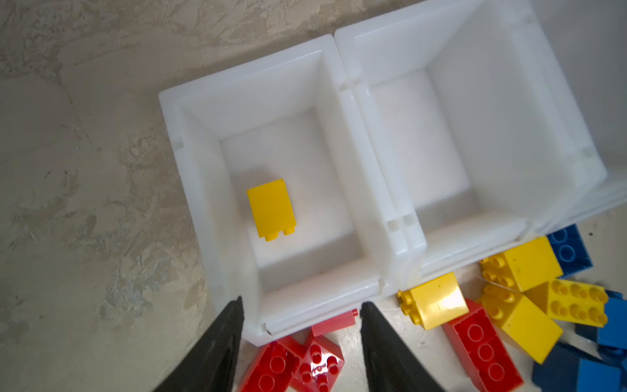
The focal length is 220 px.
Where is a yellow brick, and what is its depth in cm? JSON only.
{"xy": [434, 302], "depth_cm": 17.6}
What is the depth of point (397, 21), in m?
0.143
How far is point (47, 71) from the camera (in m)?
0.222
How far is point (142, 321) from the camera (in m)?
0.201
